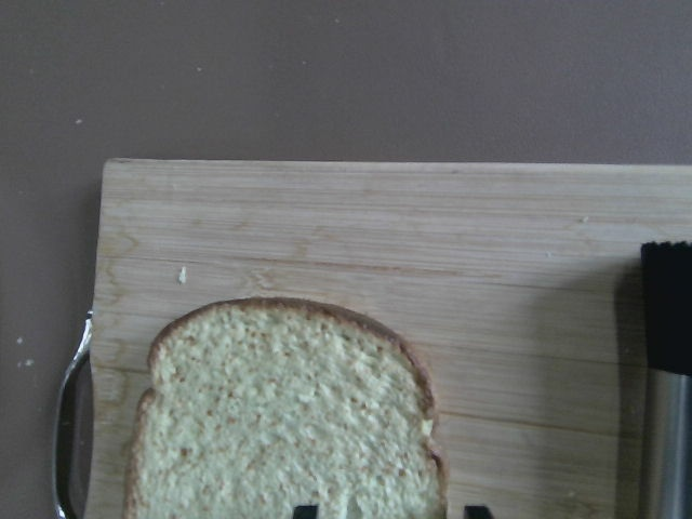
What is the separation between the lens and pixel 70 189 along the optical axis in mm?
232

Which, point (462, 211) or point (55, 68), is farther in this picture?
point (55, 68)

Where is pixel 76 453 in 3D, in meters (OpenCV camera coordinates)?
(-0.120, 0.087, 0.221)

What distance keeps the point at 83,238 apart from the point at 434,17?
180mm

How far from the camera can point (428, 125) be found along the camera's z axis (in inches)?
7.65

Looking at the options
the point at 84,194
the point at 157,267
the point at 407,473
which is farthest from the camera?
the point at 84,194

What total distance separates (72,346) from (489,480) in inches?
7.30

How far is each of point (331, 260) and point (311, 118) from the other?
62 mm

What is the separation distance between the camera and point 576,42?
18.4 cm

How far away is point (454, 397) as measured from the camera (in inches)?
6.81

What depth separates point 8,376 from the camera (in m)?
0.23

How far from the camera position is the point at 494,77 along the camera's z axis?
190 millimetres

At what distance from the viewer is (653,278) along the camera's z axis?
0.491 ft

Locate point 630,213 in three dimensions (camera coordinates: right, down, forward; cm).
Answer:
(9.3, -1.5, 16.3)

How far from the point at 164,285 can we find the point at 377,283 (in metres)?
0.09

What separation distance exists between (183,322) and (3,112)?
0.520 feet

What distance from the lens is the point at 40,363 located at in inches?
9.09

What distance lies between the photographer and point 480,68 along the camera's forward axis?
0.626 feet

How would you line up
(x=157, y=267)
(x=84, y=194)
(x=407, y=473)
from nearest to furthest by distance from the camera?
(x=407, y=473)
(x=157, y=267)
(x=84, y=194)

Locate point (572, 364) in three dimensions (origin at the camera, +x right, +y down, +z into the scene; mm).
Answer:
(74, 35, 165)

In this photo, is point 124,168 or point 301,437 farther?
point 124,168

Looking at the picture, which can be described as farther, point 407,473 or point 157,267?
point 157,267
